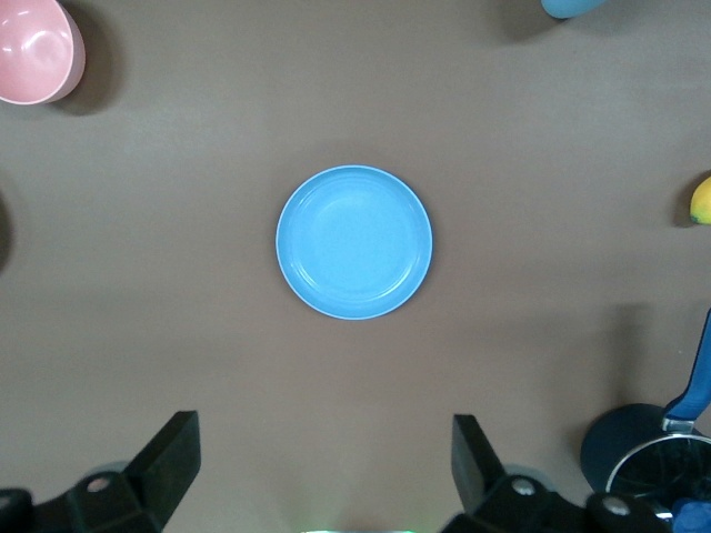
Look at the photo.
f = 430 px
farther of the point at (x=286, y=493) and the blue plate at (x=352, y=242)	the point at (x=286, y=493)
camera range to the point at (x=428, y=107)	21 in
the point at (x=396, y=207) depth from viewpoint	22 in
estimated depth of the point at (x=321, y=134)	22 in
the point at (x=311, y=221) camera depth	22 in
